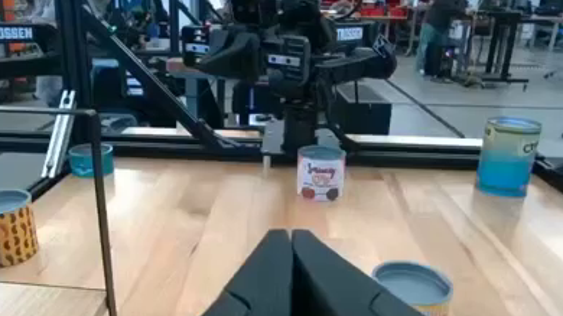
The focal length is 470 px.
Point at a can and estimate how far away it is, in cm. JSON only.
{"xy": [513, 133], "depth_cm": 61.1}
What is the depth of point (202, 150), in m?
0.77
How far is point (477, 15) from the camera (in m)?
4.01
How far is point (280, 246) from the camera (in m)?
0.10
